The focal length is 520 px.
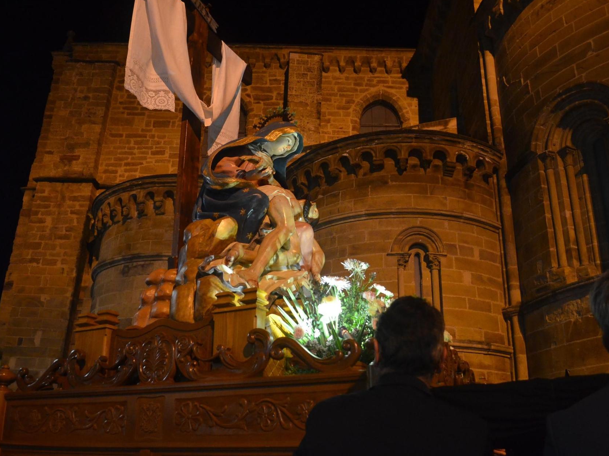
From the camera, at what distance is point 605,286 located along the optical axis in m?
1.58

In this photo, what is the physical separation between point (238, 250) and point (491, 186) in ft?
30.9

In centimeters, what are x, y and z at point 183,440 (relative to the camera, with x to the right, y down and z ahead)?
(-62, 109, 270)

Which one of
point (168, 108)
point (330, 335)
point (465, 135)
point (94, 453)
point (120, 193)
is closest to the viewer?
point (94, 453)

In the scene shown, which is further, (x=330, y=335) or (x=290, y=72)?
(x=290, y=72)

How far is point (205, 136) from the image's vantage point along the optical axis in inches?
726

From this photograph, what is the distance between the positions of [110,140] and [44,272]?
17.1 ft

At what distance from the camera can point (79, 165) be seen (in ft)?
58.7

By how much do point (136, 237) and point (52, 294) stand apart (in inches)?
145

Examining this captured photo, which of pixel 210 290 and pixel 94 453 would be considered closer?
pixel 94 453

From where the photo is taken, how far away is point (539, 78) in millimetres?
10932

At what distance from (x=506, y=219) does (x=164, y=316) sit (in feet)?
31.2

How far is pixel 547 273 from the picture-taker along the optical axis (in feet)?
32.6

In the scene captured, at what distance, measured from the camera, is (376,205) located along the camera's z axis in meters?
11.4

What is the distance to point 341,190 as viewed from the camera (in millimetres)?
11928

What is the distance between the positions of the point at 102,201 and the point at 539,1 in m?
12.6

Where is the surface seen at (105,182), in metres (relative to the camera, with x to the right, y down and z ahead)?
(-6.75, -1.54, 17.93)

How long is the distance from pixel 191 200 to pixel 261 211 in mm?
1361

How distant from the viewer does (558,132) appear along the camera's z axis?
412 inches

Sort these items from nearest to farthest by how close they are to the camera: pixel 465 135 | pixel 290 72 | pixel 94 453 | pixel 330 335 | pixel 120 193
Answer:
pixel 94 453
pixel 330 335
pixel 465 135
pixel 120 193
pixel 290 72

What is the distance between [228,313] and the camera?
121 inches

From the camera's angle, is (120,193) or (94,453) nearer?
(94,453)

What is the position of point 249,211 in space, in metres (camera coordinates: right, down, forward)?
(-0.45, -0.13, 4.29)
